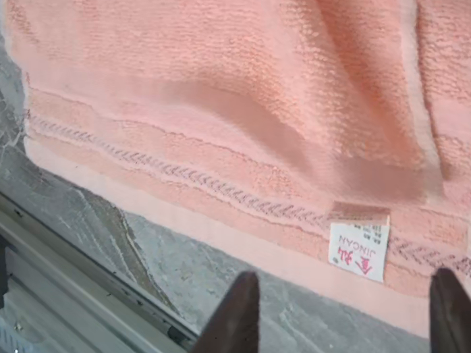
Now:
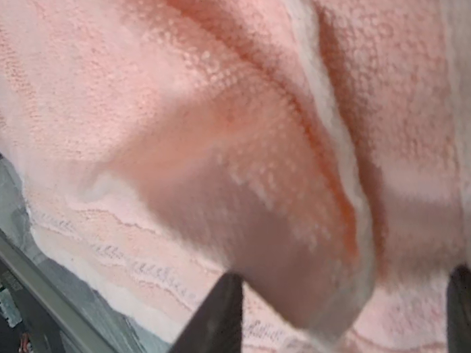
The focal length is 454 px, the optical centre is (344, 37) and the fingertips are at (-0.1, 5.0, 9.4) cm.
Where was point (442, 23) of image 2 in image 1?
out of view
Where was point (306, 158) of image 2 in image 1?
[388, 93]
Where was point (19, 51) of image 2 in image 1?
out of view
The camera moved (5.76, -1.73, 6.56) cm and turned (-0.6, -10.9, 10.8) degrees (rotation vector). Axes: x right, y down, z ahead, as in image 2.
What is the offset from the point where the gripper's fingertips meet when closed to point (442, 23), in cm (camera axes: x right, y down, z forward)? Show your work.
In image 1: out of view, so can't triangulate
Depth ~ 8.0 cm
Right of the camera = (x - centre x) * depth / focal length = (442 - 344) * 8.0 / 454 = 1.7 cm
Down from the camera = (y - centre y) * depth / focal length = (23 - 37) * 8.0 / 454 = -0.2 cm
From the fingertips = (right, down, depth) - fingertips = (1.7, -0.2, 8.0) - (-0.1, 5.0, 9.4) = (1.8, -5.2, -1.4) cm
Between the fingers? no
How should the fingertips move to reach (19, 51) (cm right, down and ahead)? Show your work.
In image 1: out of view, so can't triangulate
Depth ~ 19.3 cm
Right of the camera = (x - centre x) * depth / focal length = (19 - 344) * 19.3 / 454 = -13.8 cm
Down from the camera = (y - centre y) * depth / focal length = (51 - 37) * 19.3 / 454 = 0.6 cm
From the fingertips = (right, down, depth) - fingertips = (-13.8, 0.6, 19.3) - (-0.1, 5.0, 9.4) = (-13.7, -4.4, 9.9) cm
Between the fingers? no
